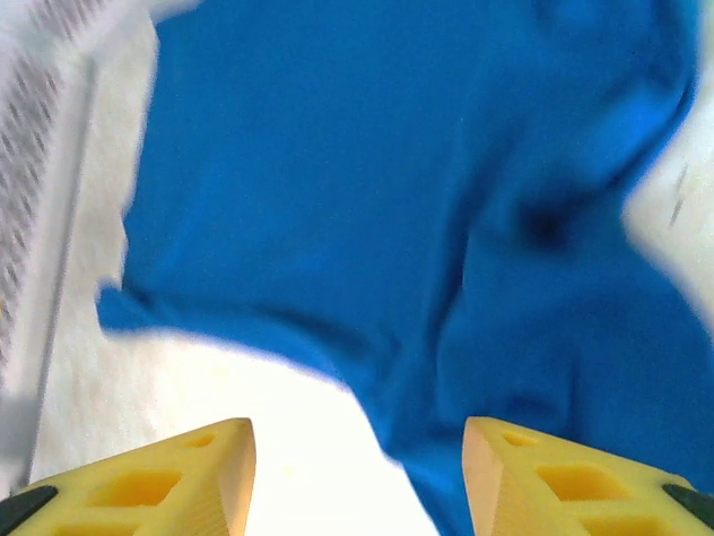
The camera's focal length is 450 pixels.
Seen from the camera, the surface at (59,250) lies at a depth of 730 millimeters.
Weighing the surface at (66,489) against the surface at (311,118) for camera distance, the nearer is the surface at (66,489).
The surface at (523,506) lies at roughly 63 millimeters from the camera.
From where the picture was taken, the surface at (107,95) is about 722 millimeters away.
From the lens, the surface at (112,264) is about 570 millimeters away.
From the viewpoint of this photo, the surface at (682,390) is 174 millimeters away.
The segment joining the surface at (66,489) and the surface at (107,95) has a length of 817 millimeters.
